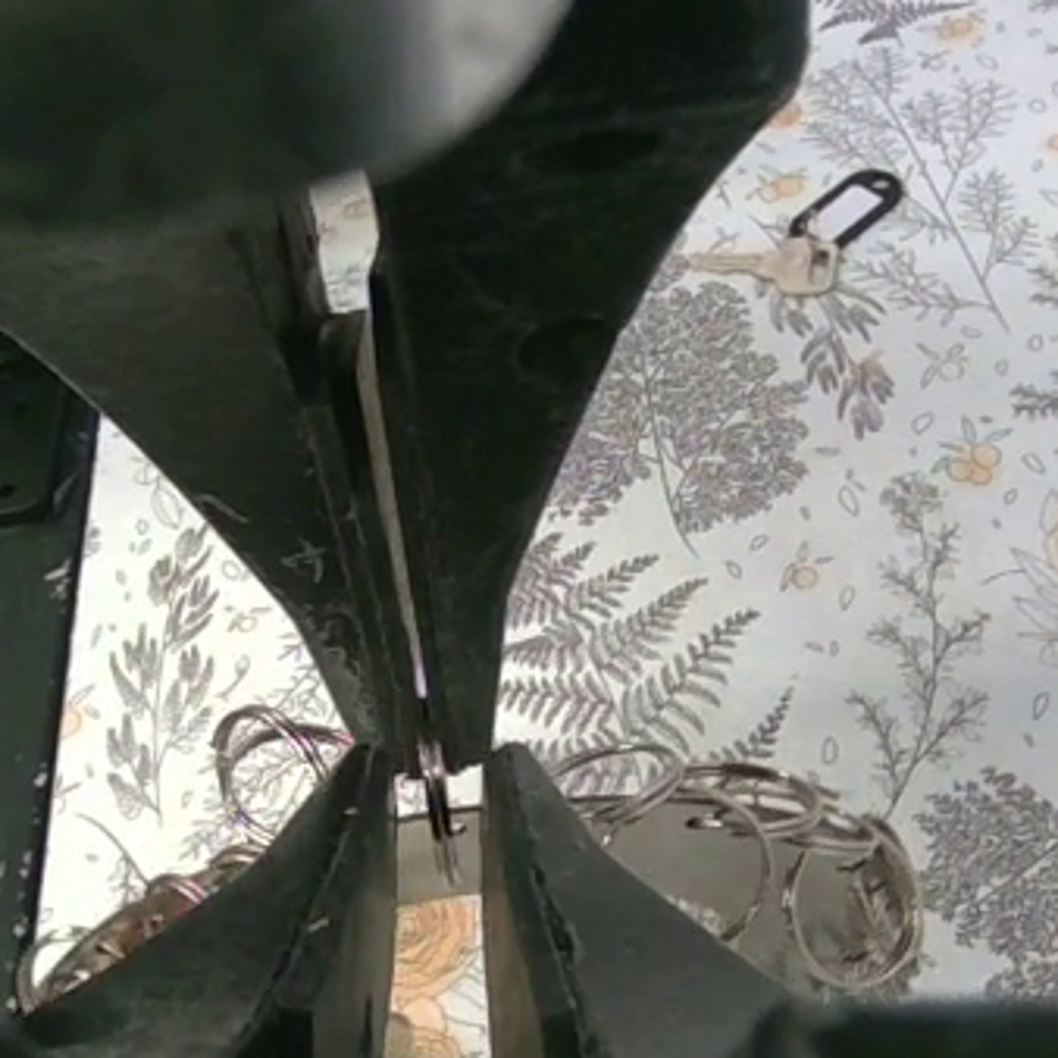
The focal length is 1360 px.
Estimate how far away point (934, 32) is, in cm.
53.7
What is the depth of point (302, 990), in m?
0.08
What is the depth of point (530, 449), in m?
0.12
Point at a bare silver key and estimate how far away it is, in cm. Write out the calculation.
Pixel: (802, 261)
Edge pixels: (687, 266), (837, 266)
Span in the image = 837 - 687 = 150 px
Real span ≈ 5.3 cm
Depth = focal length * real span / span in the image = 1360 * 5.3 / 150 = 48.1 cm
